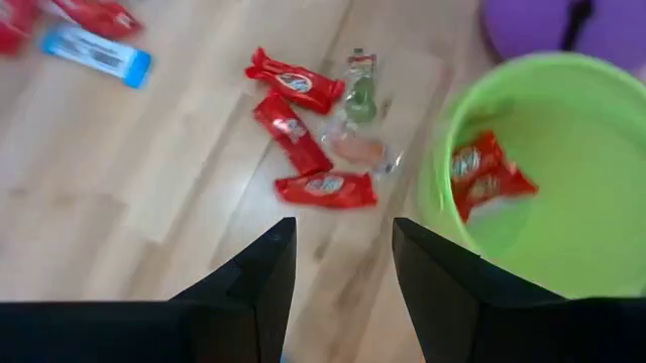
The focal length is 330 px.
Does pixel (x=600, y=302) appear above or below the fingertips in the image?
Pixel (x=600, y=302) appears below the fingertips in the image.
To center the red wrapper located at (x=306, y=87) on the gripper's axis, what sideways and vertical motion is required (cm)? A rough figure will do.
To line the gripper up with the red wrapper located at (x=306, y=87) in its own frame, it should move 2 centimetres to the left and 3 centimetres up.
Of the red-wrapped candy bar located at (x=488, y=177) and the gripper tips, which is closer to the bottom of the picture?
The gripper tips are nearer the bottom of the picture than the red-wrapped candy bar located at (x=488, y=177).
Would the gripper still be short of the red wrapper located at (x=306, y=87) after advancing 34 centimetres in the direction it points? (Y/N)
N
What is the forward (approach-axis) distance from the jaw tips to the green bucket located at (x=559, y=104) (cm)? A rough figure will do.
About 14 centimetres, forward only.
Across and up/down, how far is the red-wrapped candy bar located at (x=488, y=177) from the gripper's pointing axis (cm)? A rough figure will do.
Go 13 centimetres to the right and 4 centimetres down.
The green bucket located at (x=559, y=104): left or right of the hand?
Right.
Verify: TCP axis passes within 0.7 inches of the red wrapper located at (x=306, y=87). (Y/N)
N
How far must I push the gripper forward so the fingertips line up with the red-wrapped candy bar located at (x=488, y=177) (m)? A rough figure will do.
0.17 metres.
